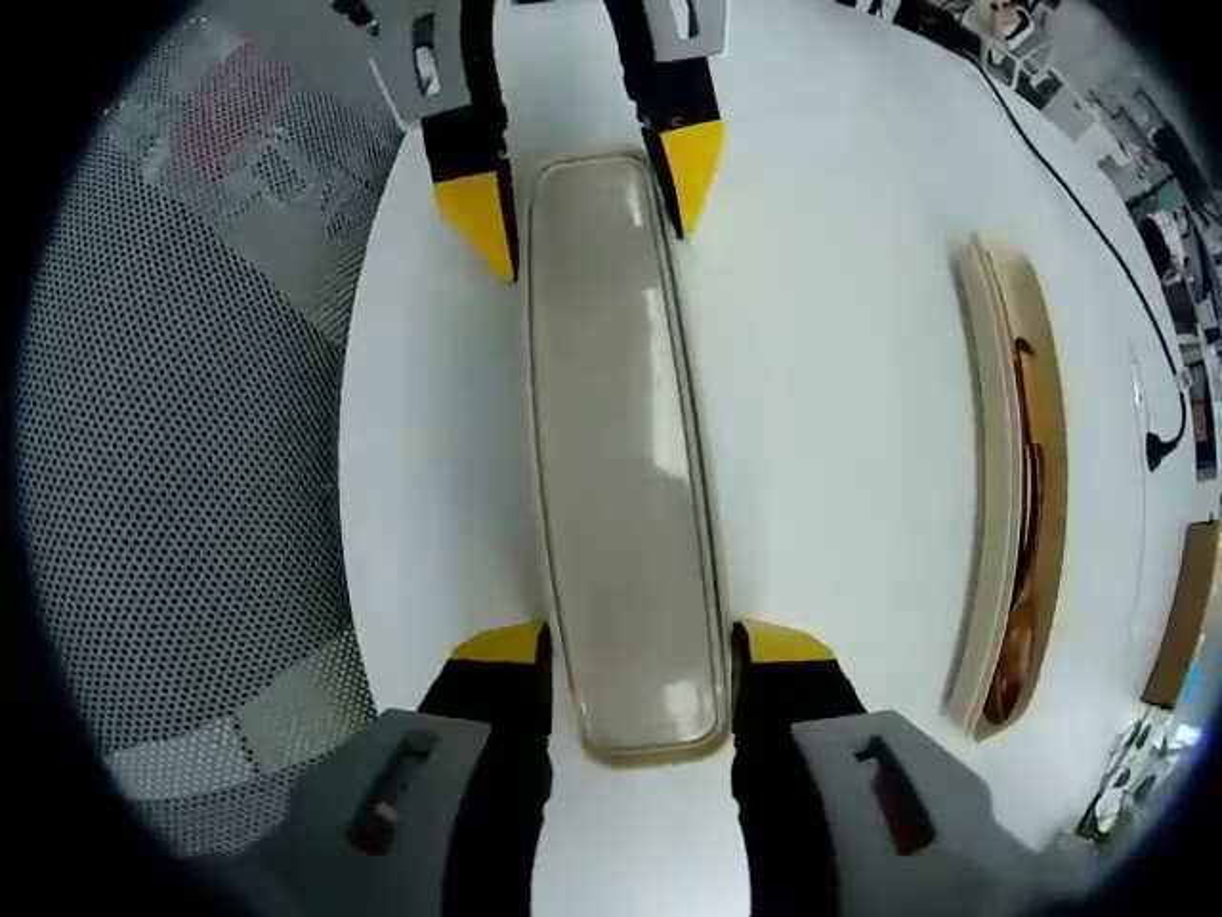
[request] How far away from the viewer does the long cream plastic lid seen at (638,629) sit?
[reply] 12.1 centimetres
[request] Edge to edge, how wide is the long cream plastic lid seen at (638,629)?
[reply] 5.1 centimetres
